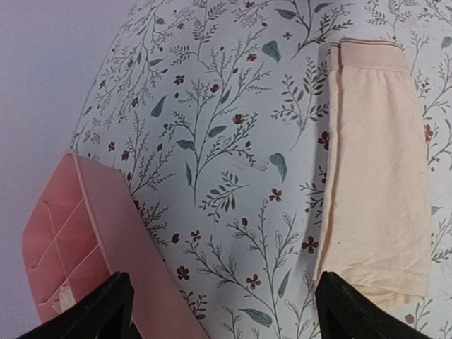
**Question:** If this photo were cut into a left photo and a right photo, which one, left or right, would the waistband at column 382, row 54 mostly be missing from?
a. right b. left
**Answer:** b

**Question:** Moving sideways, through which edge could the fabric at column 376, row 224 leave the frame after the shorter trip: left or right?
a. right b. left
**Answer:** a

